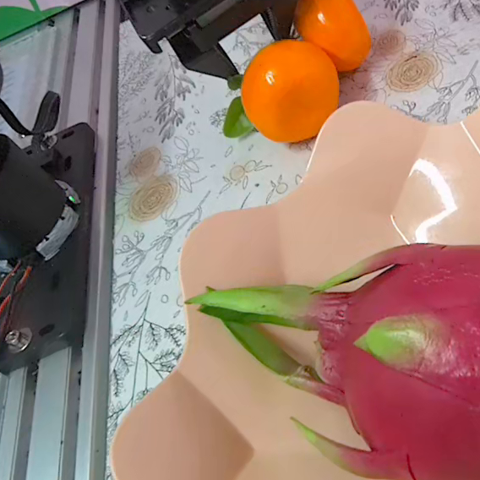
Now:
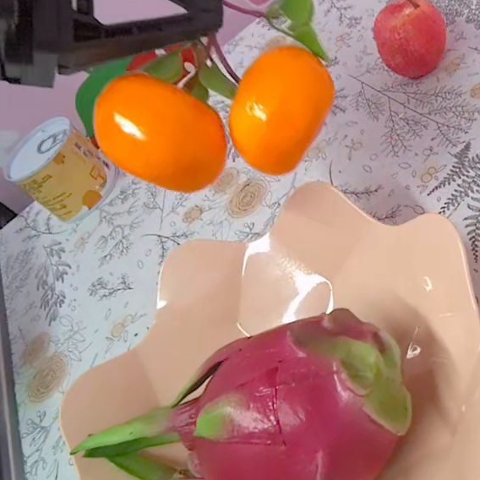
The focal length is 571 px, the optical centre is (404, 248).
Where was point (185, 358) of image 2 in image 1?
[332, 240]
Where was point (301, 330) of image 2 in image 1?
out of view
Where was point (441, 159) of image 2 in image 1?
out of view
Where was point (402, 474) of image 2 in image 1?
out of view
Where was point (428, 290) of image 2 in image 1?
out of view
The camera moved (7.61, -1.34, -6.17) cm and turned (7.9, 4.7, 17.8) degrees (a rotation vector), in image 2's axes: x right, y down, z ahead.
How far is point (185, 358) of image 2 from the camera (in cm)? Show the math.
Same point in image 1: (332, 240)
Lens distortion: small, but non-square pixels can throw off triangulation
Depth ≈ 34.9 cm
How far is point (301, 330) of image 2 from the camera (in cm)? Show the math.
Same point in image 1: out of view, so can't triangulate
Depth ≈ 25.6 cm
